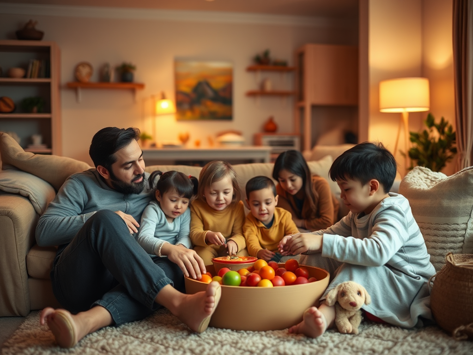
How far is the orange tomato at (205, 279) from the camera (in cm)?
171.3
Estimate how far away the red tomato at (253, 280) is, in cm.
166.4
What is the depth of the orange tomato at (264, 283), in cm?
162.6
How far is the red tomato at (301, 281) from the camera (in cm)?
167.2
